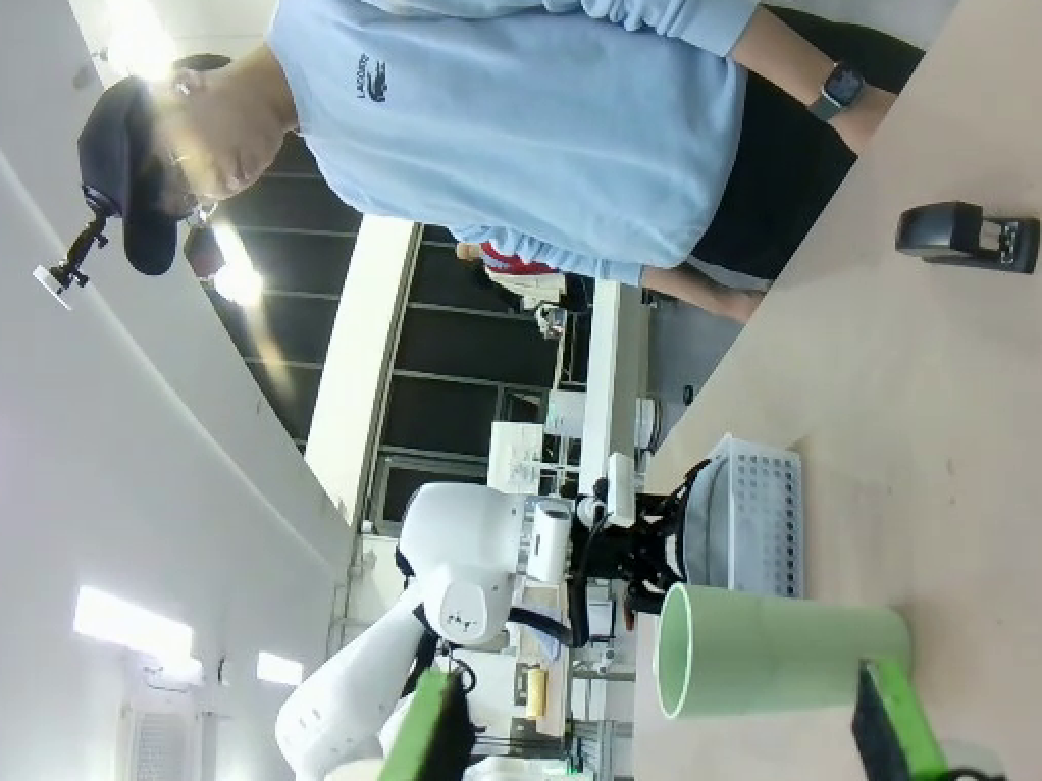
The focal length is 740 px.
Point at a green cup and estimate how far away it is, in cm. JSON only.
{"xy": [775, 653], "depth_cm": 43.1}
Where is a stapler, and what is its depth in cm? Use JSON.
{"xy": [965, 235], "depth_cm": 35.9}
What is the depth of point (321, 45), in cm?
65.5
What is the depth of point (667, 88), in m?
0.69
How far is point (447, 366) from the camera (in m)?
6.00
